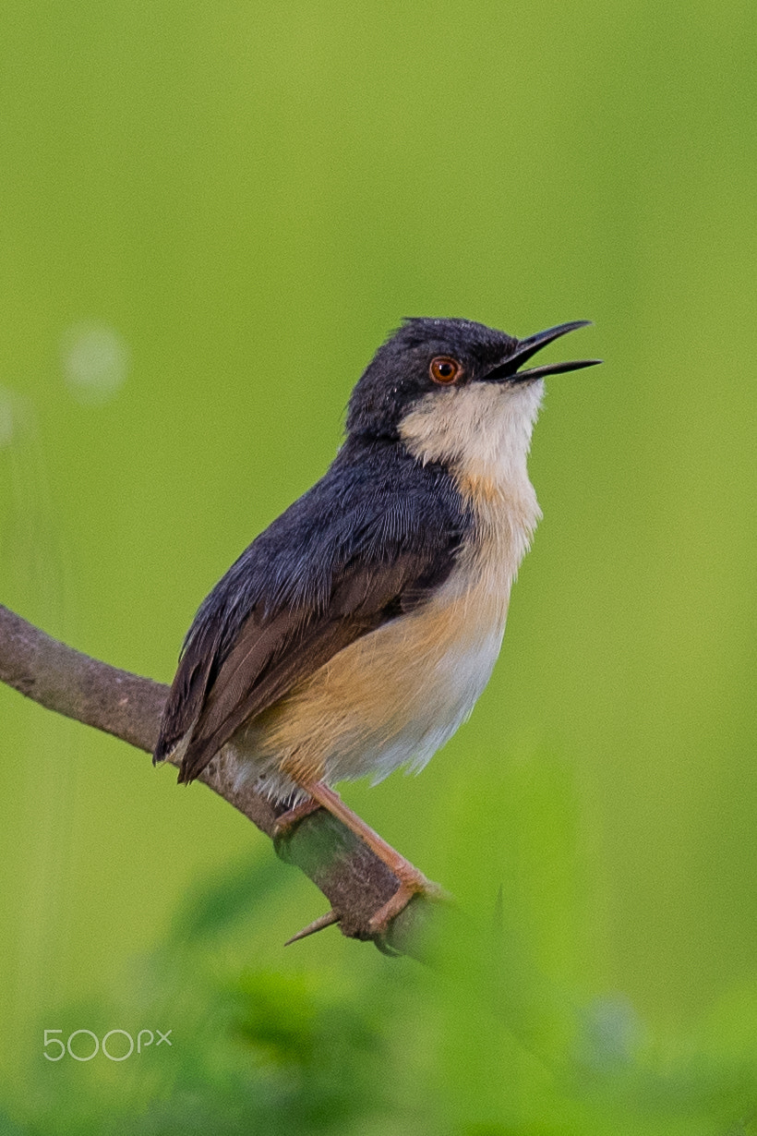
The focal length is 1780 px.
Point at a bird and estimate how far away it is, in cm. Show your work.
Position in the image: (376, 586)
Endpoints: (267, 794), (503, 335)
Apparent span = √((503 − 267)² + (794 − 335)²) = 516 px
Physical span ≈ 6.1 cm
Distance from the camera = focal length × physical span / apparent span = 1780 × 6.1 / 516 = 21.0 cm
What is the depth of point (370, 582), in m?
0.209
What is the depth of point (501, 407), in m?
0.228
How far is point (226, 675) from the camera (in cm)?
19.9
